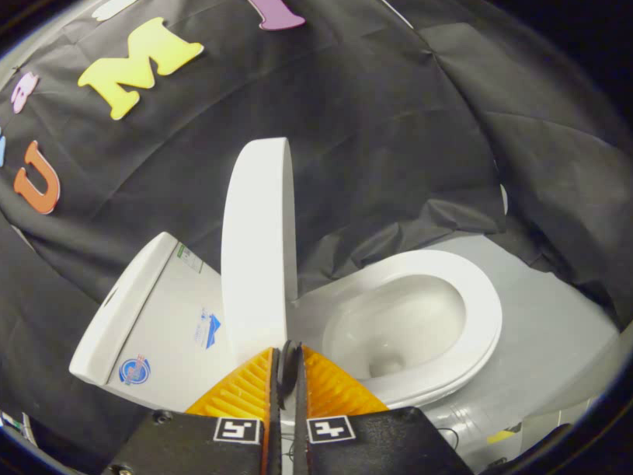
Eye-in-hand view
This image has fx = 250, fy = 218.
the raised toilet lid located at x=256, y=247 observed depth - 13.4 centimeters
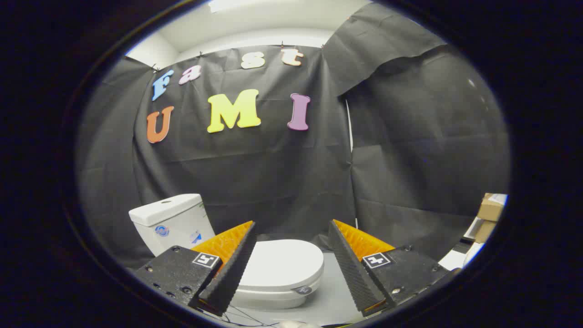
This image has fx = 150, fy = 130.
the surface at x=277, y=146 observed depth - 104.0 centimeters
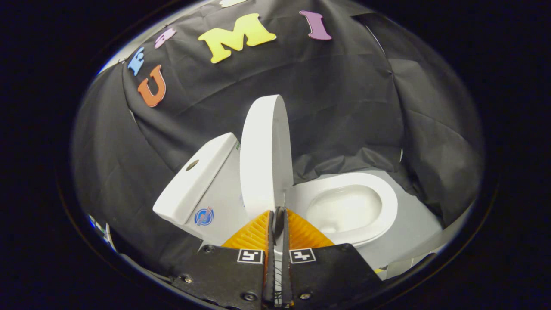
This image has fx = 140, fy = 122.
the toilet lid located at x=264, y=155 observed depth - 13.3 centimeters
